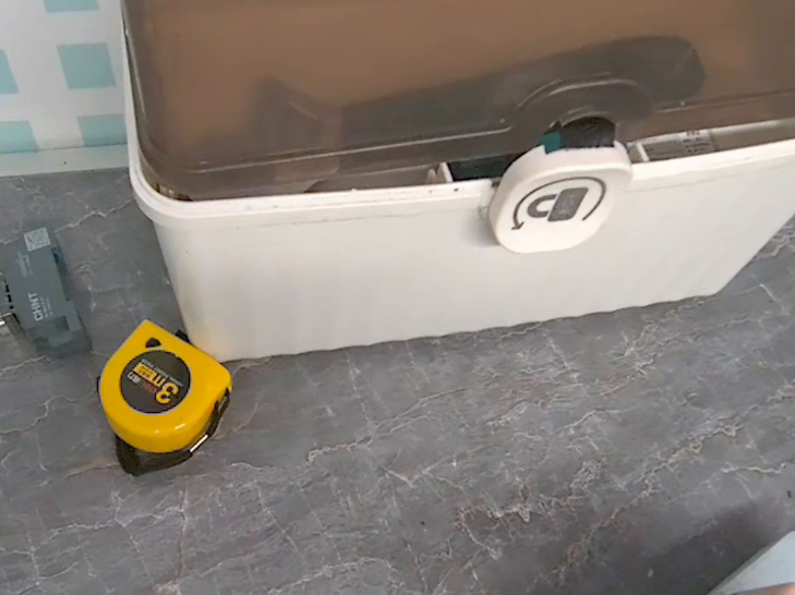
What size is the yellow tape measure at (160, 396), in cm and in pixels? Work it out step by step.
Physical size: about 6.5 cm
Edges: (119, 459), (193, 346)
Size in the image = sqrt((193 - 119)^2 + (459 - 346)^2) = 135 px
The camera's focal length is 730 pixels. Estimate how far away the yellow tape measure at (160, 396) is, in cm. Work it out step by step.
Distance from the camera = focal length * physical size / size in the image = 730 * 6.5 / 135 = 35.1 cm
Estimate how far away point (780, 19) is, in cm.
25.7
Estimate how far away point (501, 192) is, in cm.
27.8
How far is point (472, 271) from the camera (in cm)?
34.1
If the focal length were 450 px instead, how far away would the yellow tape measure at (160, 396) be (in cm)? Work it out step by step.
Distance from the camera = focal length * physical size / size in the image = 450 * 6.5 / 135 = 21.7 cm
